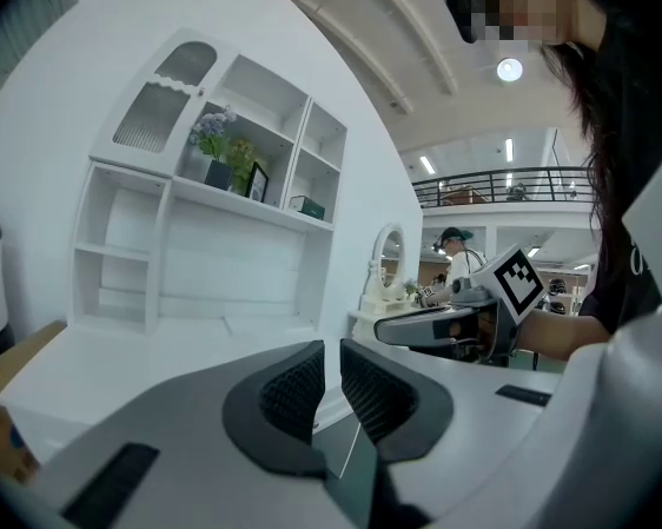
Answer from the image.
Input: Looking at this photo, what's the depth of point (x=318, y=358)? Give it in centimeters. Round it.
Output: It's 10 cm away.
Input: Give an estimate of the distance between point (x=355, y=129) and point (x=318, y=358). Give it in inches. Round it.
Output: The distance is about 66 in.
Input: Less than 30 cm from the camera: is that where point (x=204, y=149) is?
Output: No
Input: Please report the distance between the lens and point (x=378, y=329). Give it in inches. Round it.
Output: Roughly 7 in.
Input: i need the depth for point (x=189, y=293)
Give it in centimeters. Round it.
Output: The depth is 65 cm.
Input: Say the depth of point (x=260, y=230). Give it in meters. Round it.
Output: It's 0.86 m away.
